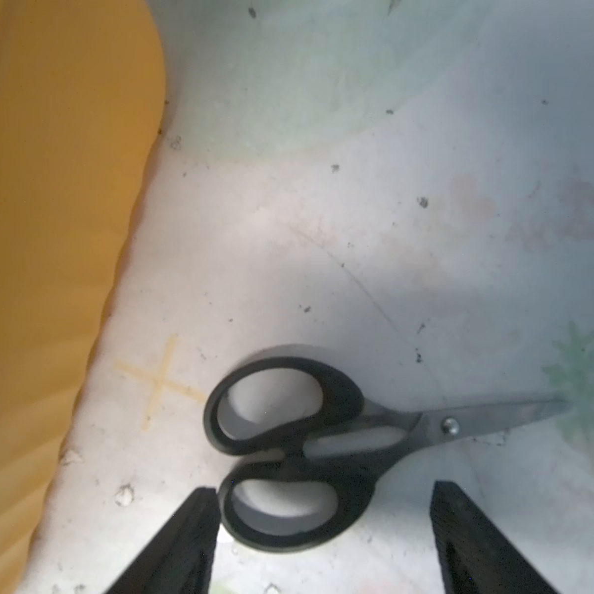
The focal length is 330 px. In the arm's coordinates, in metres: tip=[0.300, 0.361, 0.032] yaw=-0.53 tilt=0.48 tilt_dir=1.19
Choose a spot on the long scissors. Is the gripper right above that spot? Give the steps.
Long scissors: at (349, 471)
Where the gripper would land: (322, 471)
Error right in the picture ≈ 0.009 m
Error up in the picture ≈ 0.001 m
Picture right, in the arm's axes = (cos(yaw), sin(yaw)) = (cos(-0.53), sin(-0.53)) = (0.863, -0.506)
Picture up, in the arm's axes = (-sin(yaw), cos(yaw)) = (0.506, 0.863)
Move = error right × picture right + error up × picture up = 0.009 × (0.863, -0.506) + 0.001 × (0.506, 0.863) = (0.008, -0.004) m
Goal = tip + move = (0.300, 0.361) + (0.008, -0.004) = (0.308, 0.357) m
Distance to move = √(0.008² + (-0.004)²) = 0.009 m
Lined up (within 0.02 m)? 0.009 < 0.02, so yes
